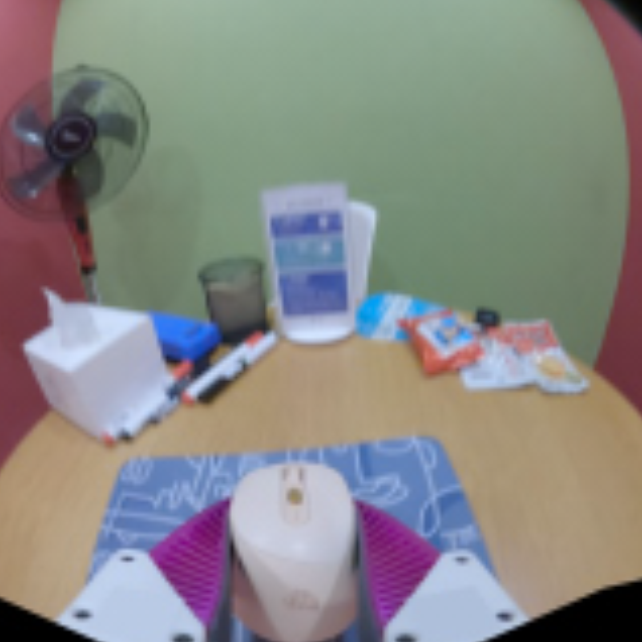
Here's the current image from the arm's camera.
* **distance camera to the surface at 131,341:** 0.33 metres
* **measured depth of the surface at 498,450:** 0.29 metres
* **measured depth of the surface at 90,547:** 0.19 metres
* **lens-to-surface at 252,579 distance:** 0.10 metres
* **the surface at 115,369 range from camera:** 0.31 metres
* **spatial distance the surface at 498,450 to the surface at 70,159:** 0.99 metres
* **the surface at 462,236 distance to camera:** 1.17 metres
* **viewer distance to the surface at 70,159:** 0.63 metres
